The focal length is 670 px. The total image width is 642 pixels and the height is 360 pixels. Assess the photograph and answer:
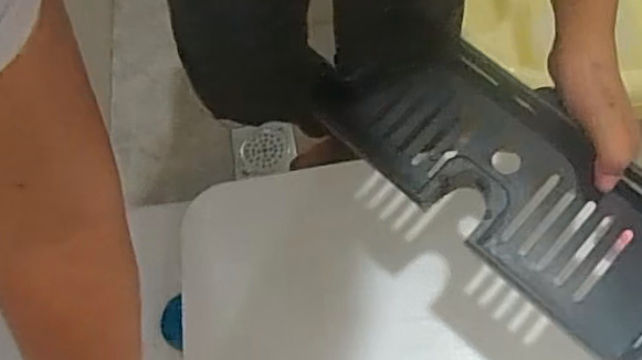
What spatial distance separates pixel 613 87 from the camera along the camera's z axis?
429 mm

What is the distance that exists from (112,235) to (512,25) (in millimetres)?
789

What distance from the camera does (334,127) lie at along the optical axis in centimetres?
50.3

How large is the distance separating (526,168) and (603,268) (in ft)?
0.281

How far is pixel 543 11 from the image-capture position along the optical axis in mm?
988

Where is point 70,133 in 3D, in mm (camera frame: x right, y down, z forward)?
(-125, -24, 337)

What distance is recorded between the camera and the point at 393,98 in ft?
1.664

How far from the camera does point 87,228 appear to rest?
37.1 centimetres

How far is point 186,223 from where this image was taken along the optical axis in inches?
26.00

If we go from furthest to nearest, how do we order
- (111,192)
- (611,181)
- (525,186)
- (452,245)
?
(452,245), (525,186), (611,181), (111,192)

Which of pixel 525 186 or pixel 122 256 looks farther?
pixel 525 186

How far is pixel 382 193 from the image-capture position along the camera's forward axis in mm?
645

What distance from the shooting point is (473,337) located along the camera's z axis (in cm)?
59.3

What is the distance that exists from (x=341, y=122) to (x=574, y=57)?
0.564 feet

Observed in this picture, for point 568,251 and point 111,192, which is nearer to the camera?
point 111,192

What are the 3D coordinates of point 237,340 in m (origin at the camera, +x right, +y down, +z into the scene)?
(-0.077, 0.147, 0.640)

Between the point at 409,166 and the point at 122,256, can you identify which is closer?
the point at 122,256

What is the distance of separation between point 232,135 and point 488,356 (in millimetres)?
727

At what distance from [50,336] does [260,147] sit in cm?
83.1

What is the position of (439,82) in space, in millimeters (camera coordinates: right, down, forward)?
(92, -76, 509)

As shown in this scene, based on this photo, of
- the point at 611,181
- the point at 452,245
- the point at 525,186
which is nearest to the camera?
the point at 611,181

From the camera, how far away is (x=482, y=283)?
1.992ft

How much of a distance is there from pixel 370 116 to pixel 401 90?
33mm
